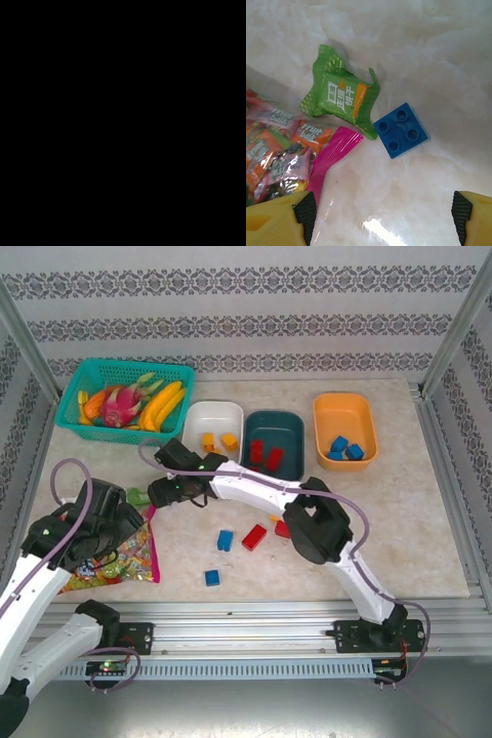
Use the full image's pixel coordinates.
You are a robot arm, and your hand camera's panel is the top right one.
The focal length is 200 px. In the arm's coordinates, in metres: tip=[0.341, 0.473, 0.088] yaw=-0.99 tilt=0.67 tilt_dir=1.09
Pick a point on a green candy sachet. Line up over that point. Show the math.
Green candy sachet: at (342, 98)
Spot straight below the gripper: (417, 179)
Gap right in the image ≈ -0.056 m
Gap up in the image ≈ 0.066 m
Image right, in the arm's axes = (cos(yaw), sin(yaw)) = (cos(-0.99), sin(-0.99)) = (0.549, -0.836)
Image up, in the arm's axes = (-sin(yaw), cos(yaw)) = (0.836, 0.549)
Move = gap right × image right + gap up × image up = -0.056 × (0.549, -0.836) + 0.066 × (0.836, 0.549) = (0.024, 0.083) m
Goal = tip + move = (0.341, 0.473) + (0.024, 0.083) = (0.365, 0.556) m
Length of the move = √(0.024² + 0.083²) = 0.086 m
Lined up before moving (within 0.02 m)? 0.086 ≥ 0.02, so no
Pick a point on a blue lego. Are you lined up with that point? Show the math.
Blue lego: at (401, 130)
Spot straight below the gripper: (417, 179)
Gap right in the image ≈ -0.006 m
Gap up in the image ≈ 0.038 m
Image right, in the arm's axes = (cos(yaw), sin(yaw)) = (cos(-0.99), sin(-0.99)) = (0.549, -0.836)
Image up, in the arm's axes = (-sin(yaw), cos(yaw)) = (0.836, 0.549)
Move = gap right × image right + gap up × image up = -0.006 × (0.549, -0.836) + 0.038 × (0.836, 0.549) = (0.028, 0.026) m
Goal = tip + move = (0.341, 0.473) + (0.028, 0.026) = (0.369, 0.499) m
Length of the move = √(0.028² + 0.026²) = 0.038 m
Lined up (within 0.02 m)? 0.038 ≥ 0.02, so no
